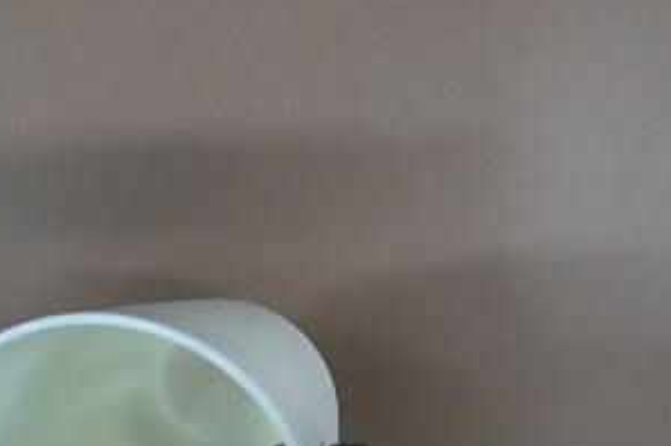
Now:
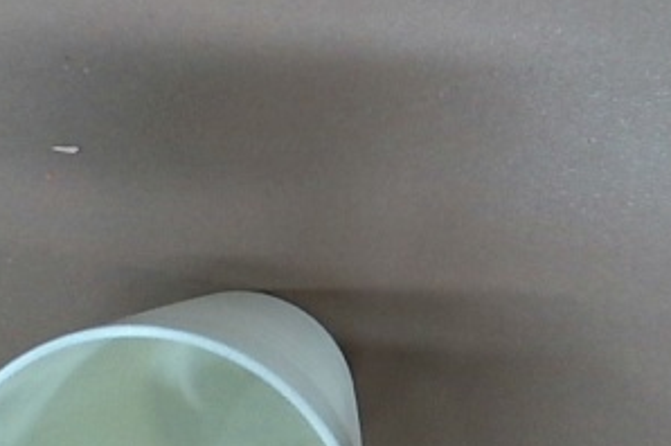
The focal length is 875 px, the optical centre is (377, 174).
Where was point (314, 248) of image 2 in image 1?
out of view
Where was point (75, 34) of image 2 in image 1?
out of view
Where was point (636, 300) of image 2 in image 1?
out of view
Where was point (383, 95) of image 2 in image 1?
out of view
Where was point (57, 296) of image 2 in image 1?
out of view
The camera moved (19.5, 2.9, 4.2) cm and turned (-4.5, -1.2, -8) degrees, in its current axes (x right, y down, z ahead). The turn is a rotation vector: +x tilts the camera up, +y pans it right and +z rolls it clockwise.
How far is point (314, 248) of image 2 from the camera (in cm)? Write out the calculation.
Same point in image 1: out of view, so can't triangulate
Estimated depth ≈ 21.9 cm
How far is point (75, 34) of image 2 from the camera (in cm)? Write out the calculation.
Same point in image 1: out of view, so can't triangulate
Estimated depth ≈ 22.0 cm
